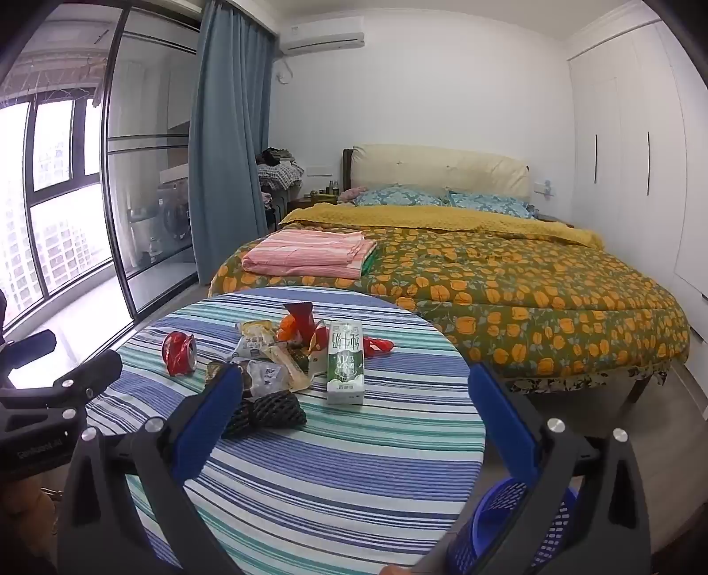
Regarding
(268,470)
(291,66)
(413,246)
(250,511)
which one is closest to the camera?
(250,511)

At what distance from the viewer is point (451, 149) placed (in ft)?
6.692

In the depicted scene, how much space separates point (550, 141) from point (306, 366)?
113.57 inches

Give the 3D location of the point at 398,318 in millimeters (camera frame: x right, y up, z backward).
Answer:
(89, -50, -545)

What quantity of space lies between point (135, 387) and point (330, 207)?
52.11 inches

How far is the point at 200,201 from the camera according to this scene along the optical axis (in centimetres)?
158.9

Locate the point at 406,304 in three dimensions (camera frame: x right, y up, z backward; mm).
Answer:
(121, -26, -628)

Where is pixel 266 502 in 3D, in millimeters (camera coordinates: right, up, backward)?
(-88, -209, -204)

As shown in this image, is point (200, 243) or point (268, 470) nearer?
point (268, 470)

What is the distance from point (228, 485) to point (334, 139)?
2678mm

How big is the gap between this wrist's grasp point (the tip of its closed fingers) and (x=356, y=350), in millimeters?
241

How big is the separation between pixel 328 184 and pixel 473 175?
1.359 metres

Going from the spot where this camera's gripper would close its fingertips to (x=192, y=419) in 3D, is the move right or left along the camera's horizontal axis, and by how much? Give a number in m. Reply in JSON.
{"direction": "left", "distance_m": 0.052}

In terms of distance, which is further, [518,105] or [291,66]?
[291,66]

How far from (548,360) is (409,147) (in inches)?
84.30

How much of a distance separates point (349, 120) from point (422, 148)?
74.1cm

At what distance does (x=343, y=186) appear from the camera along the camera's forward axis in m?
2.401

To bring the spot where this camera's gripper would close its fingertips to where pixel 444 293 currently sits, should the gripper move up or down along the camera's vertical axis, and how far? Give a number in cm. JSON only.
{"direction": "up", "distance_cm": 3.7}

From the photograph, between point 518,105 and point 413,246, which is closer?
point 413,246

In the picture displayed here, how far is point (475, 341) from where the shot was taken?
56.8 centimetres

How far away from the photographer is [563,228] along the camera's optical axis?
3.818 ft

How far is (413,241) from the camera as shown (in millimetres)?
1001

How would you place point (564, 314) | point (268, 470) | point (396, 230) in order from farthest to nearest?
point (396, 230), point (564, 314), point (268, 470)

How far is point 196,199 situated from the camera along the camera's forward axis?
5.132 ft

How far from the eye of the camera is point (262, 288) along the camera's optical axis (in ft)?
2.223

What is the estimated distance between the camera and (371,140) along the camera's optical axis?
2.242 meters

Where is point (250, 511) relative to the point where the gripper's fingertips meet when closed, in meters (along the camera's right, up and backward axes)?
(-0.104, -0.180, -0.062)
